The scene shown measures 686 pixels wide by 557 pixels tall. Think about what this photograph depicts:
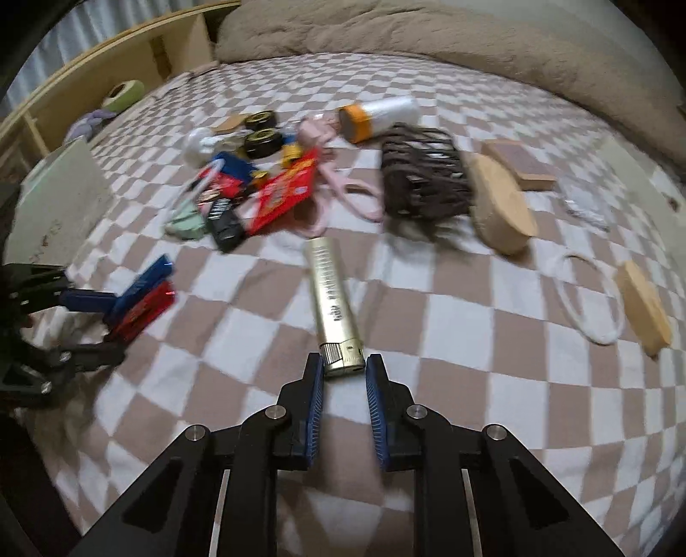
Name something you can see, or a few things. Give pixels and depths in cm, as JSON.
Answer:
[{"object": "gold lighter", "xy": [332, 295], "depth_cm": 13.9}]

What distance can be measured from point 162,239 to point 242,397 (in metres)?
0.167

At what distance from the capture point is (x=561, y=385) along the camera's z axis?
108 mm

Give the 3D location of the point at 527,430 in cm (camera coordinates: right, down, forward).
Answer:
(9.4, 7.0, 9.9)

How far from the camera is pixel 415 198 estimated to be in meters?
0.145

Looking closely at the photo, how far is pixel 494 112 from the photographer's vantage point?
0.293 metres

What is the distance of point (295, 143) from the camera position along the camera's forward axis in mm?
236

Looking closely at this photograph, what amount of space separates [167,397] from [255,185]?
0.176m

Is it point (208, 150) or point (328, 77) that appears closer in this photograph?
point (208, 150)

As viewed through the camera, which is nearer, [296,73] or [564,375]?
[564,375]

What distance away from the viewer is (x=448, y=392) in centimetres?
11.6

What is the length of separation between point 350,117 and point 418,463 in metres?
0.265

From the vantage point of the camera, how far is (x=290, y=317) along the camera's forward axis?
144 mm

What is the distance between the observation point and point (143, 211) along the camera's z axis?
0.224m

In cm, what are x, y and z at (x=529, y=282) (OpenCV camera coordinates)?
(12.2, -0.8, 14.4)

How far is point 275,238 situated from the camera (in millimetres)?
176

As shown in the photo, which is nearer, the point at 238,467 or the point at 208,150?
the point at 238,467

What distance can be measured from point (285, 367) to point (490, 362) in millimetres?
107
